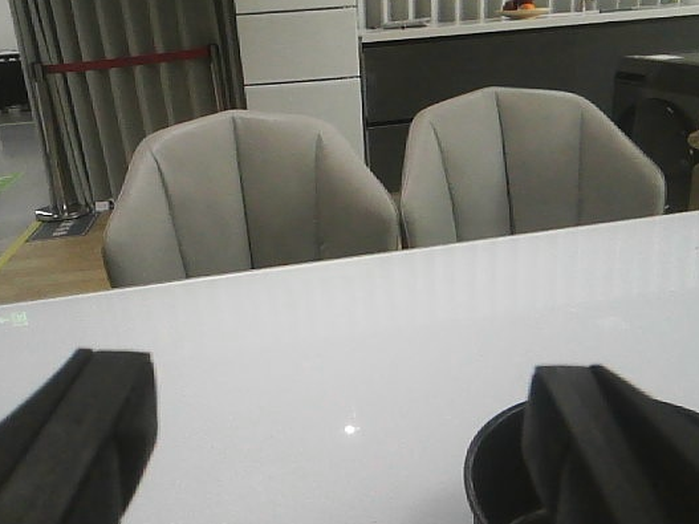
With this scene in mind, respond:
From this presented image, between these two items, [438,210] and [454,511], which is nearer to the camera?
[454,511]

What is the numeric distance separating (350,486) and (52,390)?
16.55 inches

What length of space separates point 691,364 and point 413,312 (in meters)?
0.281

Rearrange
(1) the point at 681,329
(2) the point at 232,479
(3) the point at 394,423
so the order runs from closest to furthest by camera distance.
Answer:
(2) the point at 232,479
(3) the point at 394,423
(1) the point at 681,329

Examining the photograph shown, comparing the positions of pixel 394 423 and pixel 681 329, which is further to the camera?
pixel 681 329

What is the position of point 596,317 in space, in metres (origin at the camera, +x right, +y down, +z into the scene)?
(0.265, 0.060, 0.706)

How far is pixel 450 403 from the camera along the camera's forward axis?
577 millimetres

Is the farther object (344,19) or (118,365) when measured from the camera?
(344,19)

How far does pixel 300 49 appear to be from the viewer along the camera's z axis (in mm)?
3090

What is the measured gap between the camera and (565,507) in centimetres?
9.2

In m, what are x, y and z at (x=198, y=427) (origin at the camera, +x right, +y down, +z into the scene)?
(-0.131, 0.144, 0.569)

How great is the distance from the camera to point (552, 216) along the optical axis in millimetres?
1232

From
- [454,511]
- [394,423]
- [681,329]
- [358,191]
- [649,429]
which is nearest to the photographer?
[649,429]

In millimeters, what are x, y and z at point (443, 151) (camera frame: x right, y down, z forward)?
(172, -202, 1188)

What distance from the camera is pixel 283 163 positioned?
45.15 inches

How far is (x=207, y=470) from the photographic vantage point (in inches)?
20.31

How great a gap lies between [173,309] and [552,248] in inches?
20.13

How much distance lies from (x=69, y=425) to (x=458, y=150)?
1159 mm

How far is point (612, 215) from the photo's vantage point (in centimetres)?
118.3

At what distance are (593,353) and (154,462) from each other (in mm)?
415

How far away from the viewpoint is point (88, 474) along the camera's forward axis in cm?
8.2

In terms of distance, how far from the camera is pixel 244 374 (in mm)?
646

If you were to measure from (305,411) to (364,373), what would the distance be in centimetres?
8.0
